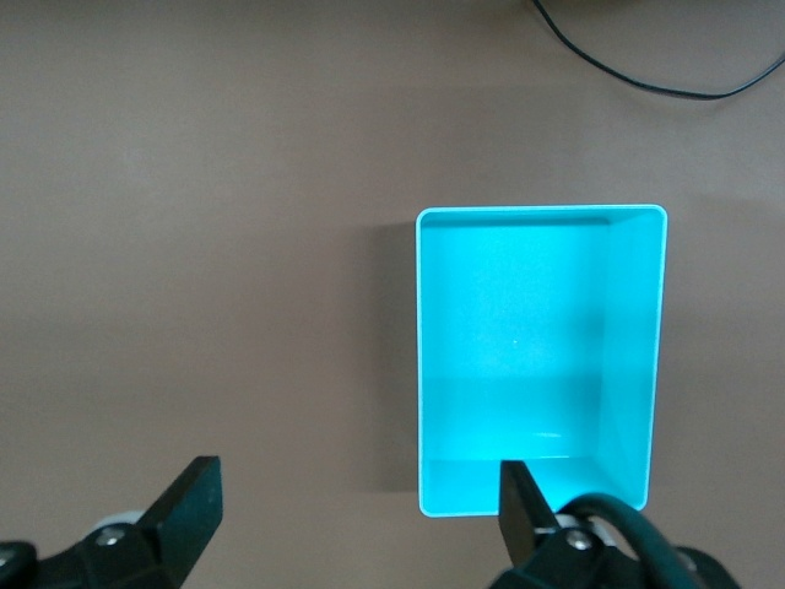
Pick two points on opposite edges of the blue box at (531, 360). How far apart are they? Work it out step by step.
Actual size ≈ 25.5 cm
Edge pixels: (418, 361), (656, 359)
Apparent size = √((656 − 418)² + (361 − 359)²) = 238 px
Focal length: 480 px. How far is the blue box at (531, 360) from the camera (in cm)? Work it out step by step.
Distance = focal length × actual size ÷ apparent size = 480 × 25.5 ÷ 238 = 51.4 cm
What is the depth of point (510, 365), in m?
0.57
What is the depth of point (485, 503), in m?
0.49
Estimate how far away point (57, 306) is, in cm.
56.3
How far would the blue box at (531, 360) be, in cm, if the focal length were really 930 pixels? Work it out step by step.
Distance = focal length × actual size ÷ apparent size = 930 × 25.5 ÷ 238 = 99.6 cm
